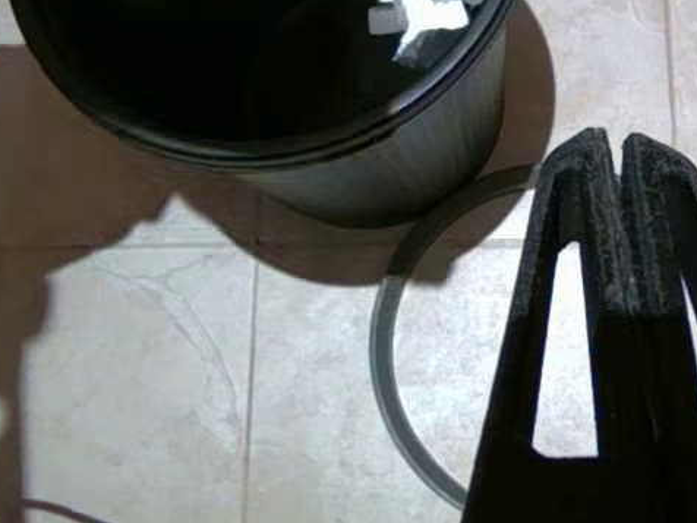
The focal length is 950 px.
From the look of it, point (362, 103) is 70 centimetres from the camera.
From the look of it, point (56, 15) is 50 centimetres from the camera.
From the look of it, the tiled floor near (72, 374) is 72 centimetres from the camera.
